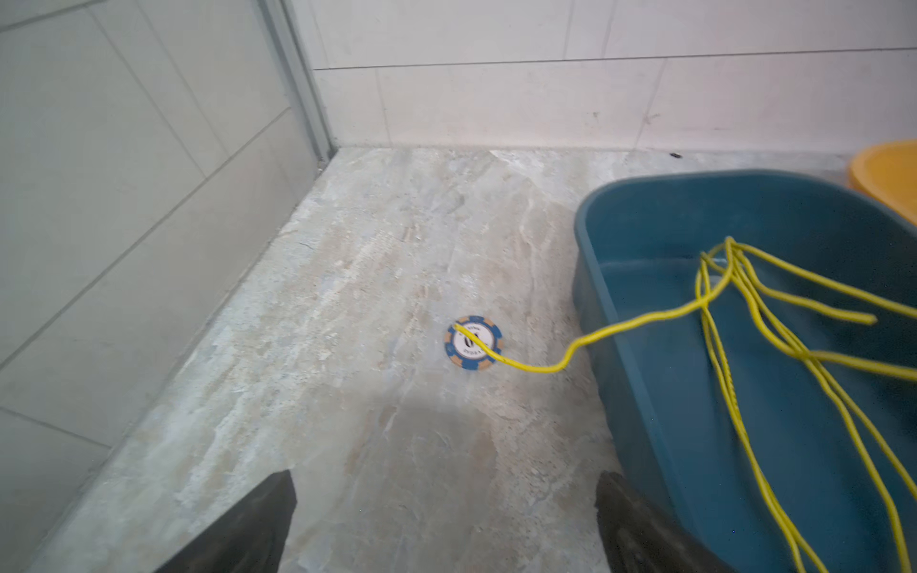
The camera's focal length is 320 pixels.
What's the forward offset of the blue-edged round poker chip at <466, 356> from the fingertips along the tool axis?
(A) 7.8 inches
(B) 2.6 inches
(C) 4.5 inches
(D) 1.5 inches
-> C
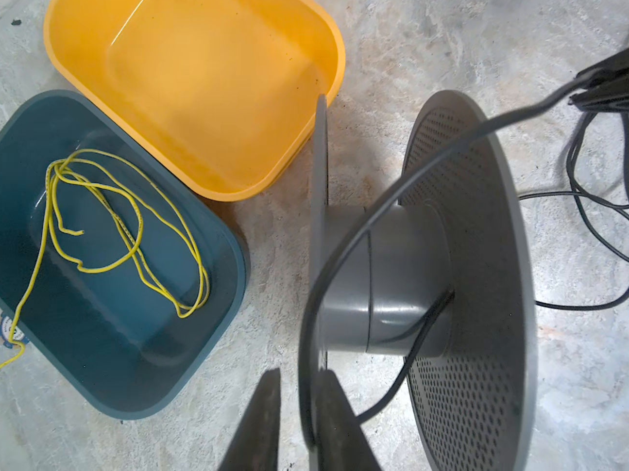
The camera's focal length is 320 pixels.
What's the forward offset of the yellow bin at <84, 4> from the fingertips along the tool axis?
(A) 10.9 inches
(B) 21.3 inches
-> A
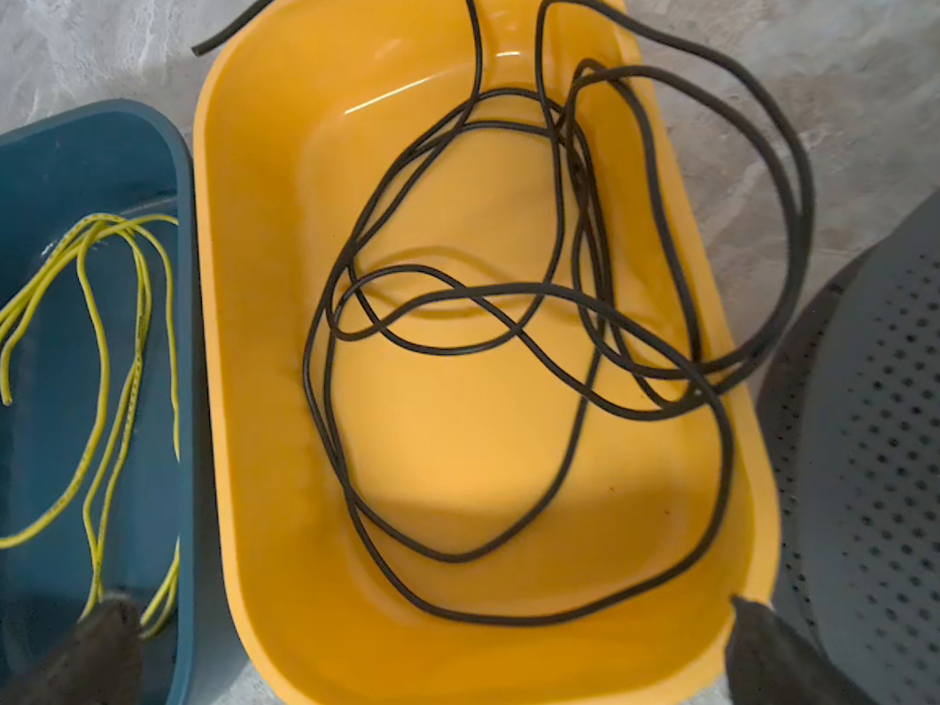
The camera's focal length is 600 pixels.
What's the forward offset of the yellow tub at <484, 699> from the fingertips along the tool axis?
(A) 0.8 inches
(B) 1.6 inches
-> B
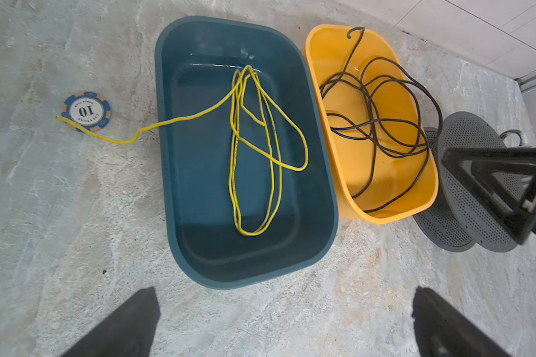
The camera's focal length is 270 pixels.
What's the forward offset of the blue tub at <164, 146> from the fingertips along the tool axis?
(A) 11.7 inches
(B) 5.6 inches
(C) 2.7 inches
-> B
